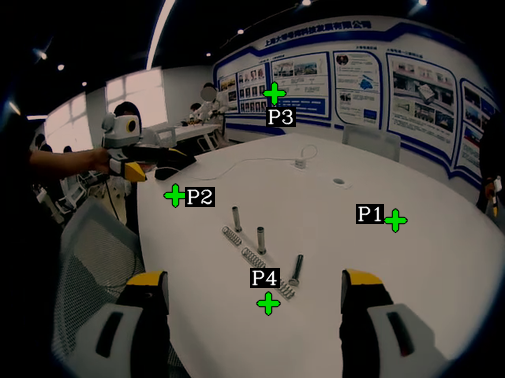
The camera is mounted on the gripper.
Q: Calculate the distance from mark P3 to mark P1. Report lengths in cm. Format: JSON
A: {"result_cm": 294.8}
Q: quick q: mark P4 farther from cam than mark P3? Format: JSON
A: {"result": false}
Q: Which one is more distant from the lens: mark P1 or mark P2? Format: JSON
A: {"result": "mark P2"}
